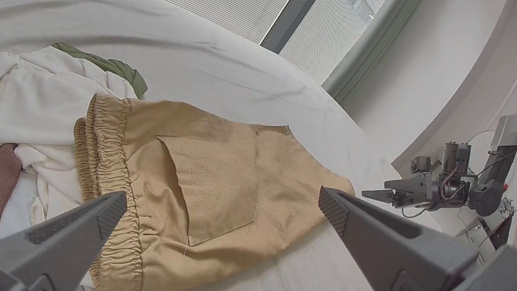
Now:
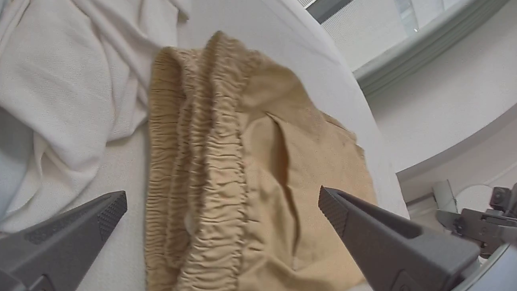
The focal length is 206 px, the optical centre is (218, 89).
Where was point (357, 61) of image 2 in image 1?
[328, 65]
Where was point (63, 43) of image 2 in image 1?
hidden
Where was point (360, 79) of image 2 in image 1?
[336, 80]
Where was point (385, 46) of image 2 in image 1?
[349, 42]
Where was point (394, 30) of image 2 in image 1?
[352, 25]
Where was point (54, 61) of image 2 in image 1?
hidden
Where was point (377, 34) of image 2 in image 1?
[339, 35]
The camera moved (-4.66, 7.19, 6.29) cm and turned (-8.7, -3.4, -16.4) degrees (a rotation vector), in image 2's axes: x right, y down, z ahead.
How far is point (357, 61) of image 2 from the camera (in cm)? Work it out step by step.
Match in image 1: (328, 65)
Lens distortion: too large to triangulate
Depth ≈ 152.4 cm
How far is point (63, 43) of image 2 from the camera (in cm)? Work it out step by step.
Match in image 1: hidden, so can't triangulate
Depth ≈ 8.5 cm
